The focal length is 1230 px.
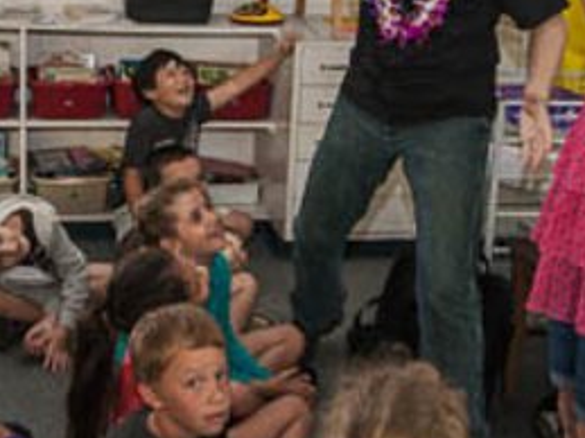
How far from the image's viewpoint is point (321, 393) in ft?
10.6

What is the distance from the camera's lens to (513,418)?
3.24 metres

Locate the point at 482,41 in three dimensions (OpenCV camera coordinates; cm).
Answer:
(42, -40, 281)

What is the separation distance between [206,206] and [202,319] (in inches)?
33.1

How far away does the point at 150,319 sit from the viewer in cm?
206

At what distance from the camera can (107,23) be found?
415cm

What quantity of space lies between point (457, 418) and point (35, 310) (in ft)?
6.55

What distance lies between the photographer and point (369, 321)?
3.64 meters

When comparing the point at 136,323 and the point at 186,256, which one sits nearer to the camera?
the point at 136,323

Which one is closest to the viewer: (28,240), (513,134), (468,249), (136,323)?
(136,323)

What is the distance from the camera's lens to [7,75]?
4.16 m

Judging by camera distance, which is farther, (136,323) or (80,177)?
(80,177)

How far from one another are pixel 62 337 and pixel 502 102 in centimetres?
164

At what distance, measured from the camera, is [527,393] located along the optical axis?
3.40 meters

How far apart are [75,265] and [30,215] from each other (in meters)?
0.19

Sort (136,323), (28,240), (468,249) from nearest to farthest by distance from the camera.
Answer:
(136,323)
(468,249)
(28,240)

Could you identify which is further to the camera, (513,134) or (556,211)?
(513,134)

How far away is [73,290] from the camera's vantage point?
3330 mm

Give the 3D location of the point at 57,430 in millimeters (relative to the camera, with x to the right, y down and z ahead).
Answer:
(-572, 516, 2988)

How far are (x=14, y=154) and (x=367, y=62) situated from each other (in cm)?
195

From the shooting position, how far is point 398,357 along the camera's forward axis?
10.5ft

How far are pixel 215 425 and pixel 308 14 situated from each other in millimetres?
2844

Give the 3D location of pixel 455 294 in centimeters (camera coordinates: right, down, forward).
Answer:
(35, 17, 281)
